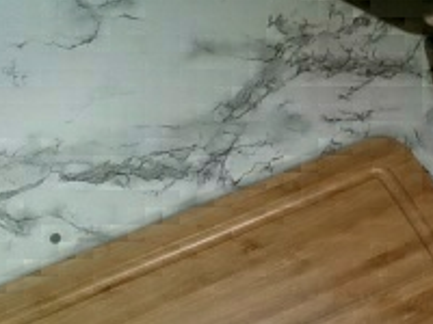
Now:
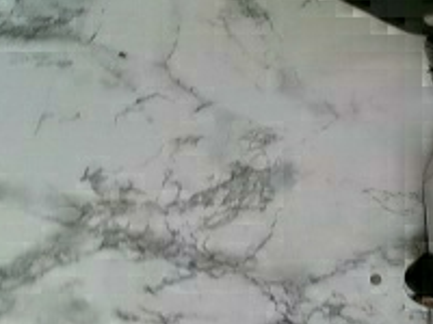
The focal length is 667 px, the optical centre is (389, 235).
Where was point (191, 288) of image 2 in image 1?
[373, 89]
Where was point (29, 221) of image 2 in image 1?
[239, 63]
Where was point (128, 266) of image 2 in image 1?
[322, 83]
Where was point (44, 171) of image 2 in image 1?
[239, 25]
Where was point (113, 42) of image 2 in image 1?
out of view
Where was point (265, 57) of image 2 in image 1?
out of view
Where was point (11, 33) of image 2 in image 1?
out of view
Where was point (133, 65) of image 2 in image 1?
out of view
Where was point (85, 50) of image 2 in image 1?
out of view
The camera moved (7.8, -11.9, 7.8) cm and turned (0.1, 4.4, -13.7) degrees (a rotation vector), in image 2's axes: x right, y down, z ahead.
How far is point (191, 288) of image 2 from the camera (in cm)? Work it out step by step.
In image 1: (373, 89)
Lens distortion: small
Without the rotation = (373, 89) rotated by (-0.1, -4.4, 13.7) degrees = (357, 84)
Disparity in y = 84 − 288 = -204 px
Pixels from centre = 84 − 235 = -151 px
Depth = (focal length × move down − pixels from centre × move ahead) / disparity = (667 × (-11.9) − (-151) × 7.8) / (-204) = (-7937.3 − (-1177.8)) / (-204) = -6759.5 / (-204) = 33.1 cm
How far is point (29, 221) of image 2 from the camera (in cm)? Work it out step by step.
In image 1: (239, 63)
Lens distortion: small
Without the rotation = (239, 63) rotated by (-0.1, -4.4, 13.7) degrees = (231, 24)
Disparity in x = 231 − 29 = 202 px
Pixels from centre = 231 − 389 = -158 px
Depth = (focal length × move right − pixels from centre × move ahead) / disparity = (667 × 7.8 − (-158) × 7.8) / 202 = (5202.6 − (-1232.4)) / 202 = 6435 / 202 = 31.9 cm
